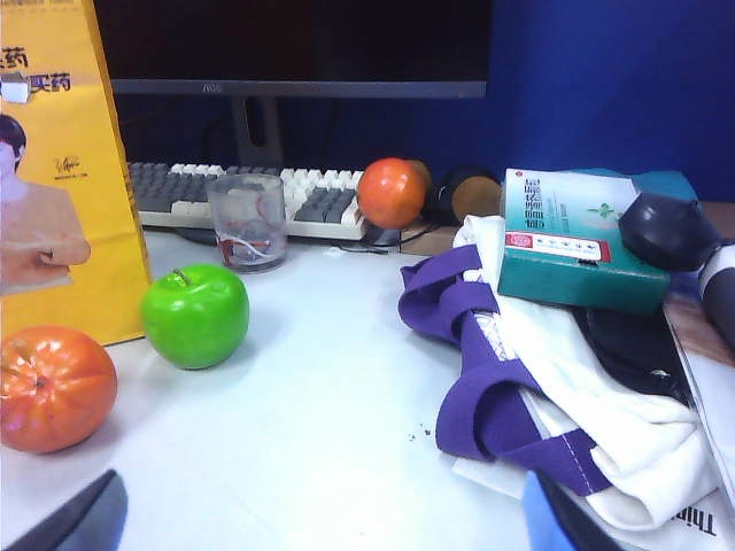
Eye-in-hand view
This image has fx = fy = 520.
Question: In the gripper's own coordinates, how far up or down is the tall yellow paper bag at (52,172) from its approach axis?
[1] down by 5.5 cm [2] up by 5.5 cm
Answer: [1] down by 5.5 cm

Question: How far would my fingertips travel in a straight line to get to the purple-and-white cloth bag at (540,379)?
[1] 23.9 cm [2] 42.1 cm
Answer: [1] 23.9 cm

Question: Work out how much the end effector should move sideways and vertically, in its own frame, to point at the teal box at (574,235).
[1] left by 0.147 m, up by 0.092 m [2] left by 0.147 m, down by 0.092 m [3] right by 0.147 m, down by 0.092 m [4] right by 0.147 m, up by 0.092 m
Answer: [3] right by 0.147 m, down by 0.092 m

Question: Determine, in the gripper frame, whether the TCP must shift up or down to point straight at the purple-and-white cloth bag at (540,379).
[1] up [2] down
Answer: [2] down

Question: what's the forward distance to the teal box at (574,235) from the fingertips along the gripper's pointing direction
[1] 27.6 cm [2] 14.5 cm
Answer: [1] 27.6 cm

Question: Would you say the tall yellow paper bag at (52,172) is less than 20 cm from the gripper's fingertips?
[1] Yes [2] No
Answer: [2] No

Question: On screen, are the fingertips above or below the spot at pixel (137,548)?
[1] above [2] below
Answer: [1] above

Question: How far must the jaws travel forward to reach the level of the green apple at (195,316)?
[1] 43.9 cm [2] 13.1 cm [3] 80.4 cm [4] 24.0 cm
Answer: [4] 24.0 cm

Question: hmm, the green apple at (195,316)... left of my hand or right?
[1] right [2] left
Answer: [2] left

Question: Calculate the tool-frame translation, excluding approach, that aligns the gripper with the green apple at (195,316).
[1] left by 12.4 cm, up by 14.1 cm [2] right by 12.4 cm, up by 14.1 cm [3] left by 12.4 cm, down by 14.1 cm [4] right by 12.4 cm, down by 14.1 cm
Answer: [3] left by 12.4 cm, down by 14.1 cm

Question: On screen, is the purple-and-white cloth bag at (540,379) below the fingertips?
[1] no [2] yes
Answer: [1] no

